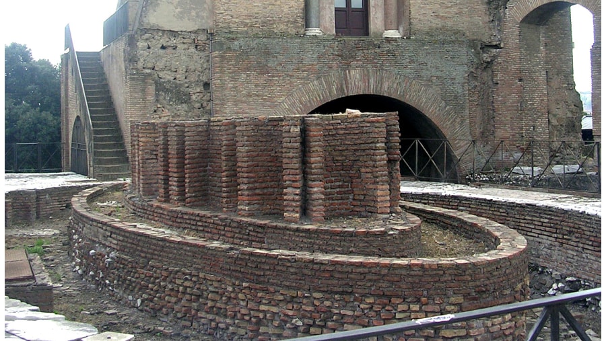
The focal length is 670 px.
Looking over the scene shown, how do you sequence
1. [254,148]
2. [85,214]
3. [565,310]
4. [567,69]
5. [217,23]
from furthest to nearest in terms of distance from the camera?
[567,69] > [217,23] > [85,214] > [254,148] > [565,310]

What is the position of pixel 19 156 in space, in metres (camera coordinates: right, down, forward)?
(-8.96, -0.45, 21.11)

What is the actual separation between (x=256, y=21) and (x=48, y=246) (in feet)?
18.5

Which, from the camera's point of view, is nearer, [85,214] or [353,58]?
[85,214]

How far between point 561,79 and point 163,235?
39.2 ft

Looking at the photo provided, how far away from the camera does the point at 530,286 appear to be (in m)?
9.05

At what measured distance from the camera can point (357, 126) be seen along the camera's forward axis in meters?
6.29

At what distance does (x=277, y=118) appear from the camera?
6.48 meters

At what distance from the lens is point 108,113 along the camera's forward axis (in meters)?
14.4

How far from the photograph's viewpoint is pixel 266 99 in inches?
497

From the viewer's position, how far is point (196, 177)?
7.40 metres

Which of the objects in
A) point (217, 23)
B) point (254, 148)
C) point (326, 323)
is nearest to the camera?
point (326, 323)

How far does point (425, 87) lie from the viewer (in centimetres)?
1329

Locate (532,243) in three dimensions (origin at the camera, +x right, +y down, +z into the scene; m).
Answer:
(3.13, 1.00, 9.13)

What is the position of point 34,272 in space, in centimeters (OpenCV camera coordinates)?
(-288, 110, 718)

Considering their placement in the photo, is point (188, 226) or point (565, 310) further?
point (188, 226)

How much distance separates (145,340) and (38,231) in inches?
231

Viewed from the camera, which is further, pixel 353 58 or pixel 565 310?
pixel 353 58

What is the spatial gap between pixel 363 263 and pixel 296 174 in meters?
1.23

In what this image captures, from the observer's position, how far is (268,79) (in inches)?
498

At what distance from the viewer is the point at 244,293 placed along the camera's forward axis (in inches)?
235

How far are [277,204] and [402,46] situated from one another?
754 centimetres

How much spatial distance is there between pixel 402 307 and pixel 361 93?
321 inches
